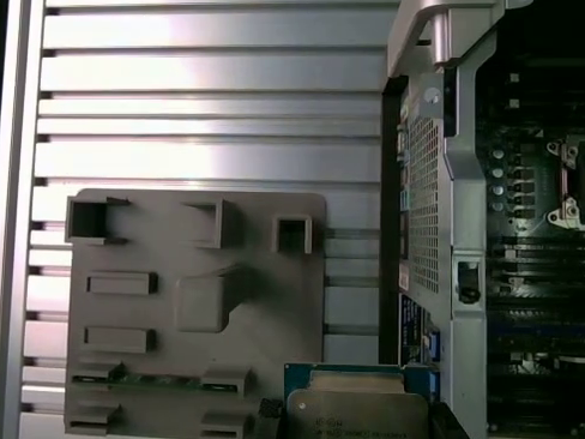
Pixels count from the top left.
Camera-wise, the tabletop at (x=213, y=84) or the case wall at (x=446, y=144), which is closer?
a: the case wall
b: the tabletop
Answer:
a
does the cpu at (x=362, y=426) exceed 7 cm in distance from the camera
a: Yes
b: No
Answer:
a
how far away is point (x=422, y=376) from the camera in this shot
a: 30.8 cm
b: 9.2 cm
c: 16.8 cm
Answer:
c
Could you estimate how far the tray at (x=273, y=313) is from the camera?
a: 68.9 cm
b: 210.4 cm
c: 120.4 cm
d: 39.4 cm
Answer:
d
